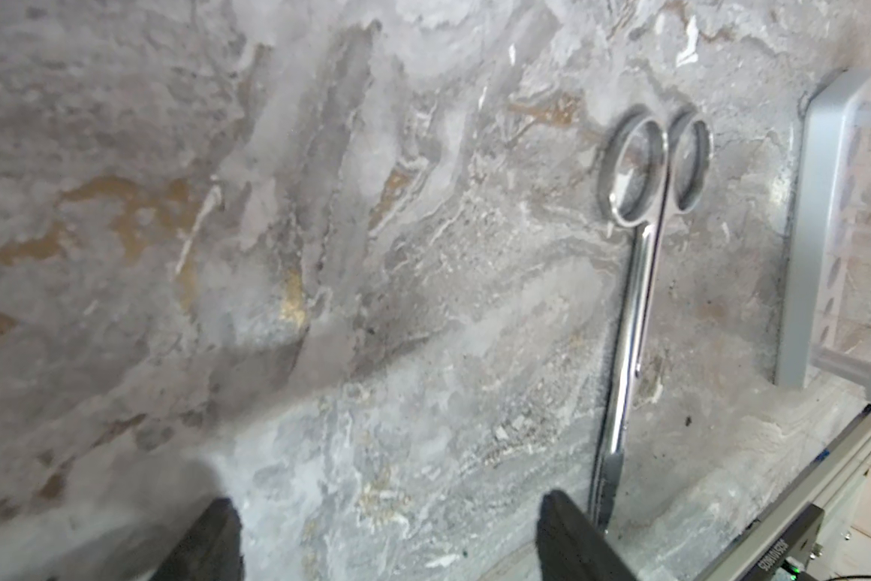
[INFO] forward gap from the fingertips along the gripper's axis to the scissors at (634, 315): 0.081 metres
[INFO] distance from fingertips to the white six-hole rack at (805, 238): 0.252 metres
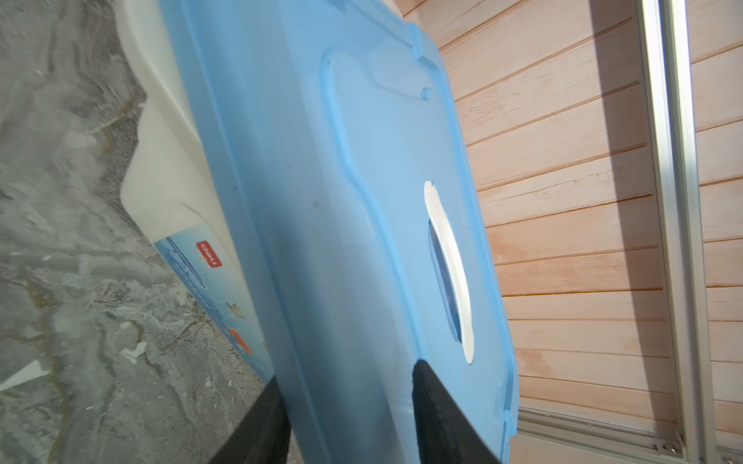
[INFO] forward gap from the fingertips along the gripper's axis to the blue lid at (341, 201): 0.027 metres
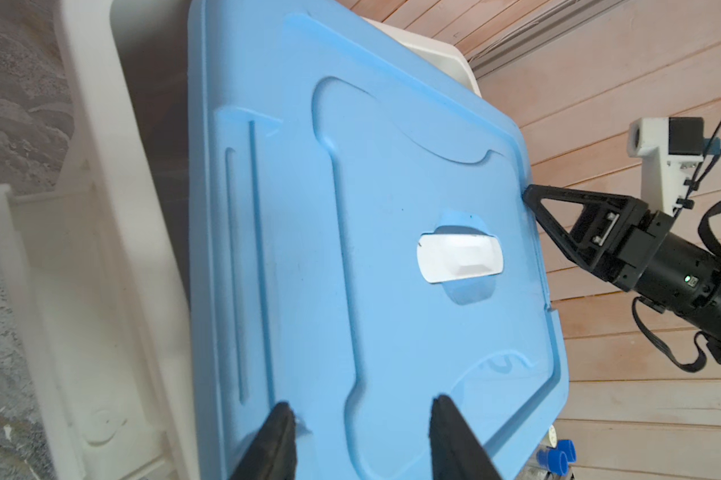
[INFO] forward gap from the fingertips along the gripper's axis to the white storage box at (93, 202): 0.050 metres
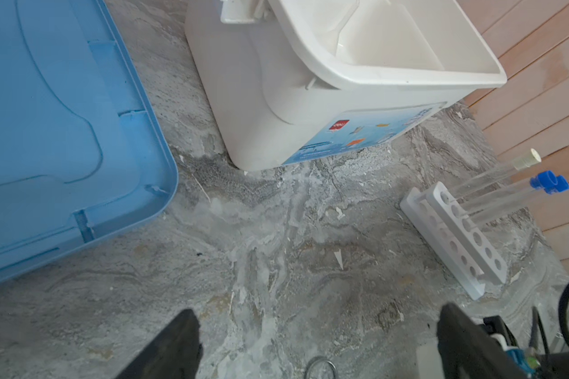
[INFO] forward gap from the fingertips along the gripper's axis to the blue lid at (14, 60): 0.180 metres
